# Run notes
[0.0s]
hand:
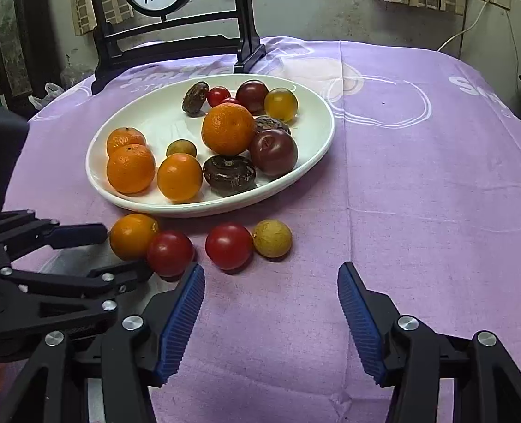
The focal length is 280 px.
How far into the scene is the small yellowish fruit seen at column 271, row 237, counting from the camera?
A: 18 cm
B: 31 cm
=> A
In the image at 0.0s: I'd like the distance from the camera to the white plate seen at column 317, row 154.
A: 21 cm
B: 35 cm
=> A
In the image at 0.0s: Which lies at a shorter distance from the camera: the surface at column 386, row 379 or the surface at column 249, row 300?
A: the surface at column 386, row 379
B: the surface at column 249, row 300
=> A
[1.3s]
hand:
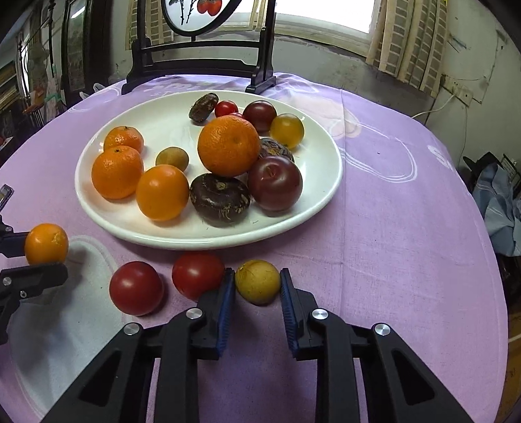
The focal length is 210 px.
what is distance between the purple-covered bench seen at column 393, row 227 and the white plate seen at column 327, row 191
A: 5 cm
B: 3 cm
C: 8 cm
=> C
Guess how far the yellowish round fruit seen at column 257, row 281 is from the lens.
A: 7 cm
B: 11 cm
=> B
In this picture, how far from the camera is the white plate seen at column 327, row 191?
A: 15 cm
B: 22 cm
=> A
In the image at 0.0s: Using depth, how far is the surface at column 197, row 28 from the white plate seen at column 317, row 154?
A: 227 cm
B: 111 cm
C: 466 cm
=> B
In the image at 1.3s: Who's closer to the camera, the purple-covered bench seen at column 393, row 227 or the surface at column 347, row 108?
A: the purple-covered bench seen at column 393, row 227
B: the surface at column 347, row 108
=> A
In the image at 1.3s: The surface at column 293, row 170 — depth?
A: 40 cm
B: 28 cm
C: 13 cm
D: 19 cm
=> C
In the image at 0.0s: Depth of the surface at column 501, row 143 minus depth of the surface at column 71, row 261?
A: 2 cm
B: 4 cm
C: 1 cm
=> B
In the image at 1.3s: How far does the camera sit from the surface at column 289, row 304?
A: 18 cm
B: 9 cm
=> B
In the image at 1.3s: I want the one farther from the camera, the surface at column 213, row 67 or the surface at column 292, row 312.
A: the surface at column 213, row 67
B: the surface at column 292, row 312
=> A
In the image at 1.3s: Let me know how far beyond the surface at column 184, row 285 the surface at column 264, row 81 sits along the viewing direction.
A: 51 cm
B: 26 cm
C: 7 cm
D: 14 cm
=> B
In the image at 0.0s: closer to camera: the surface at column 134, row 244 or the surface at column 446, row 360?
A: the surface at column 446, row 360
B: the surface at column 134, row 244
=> A
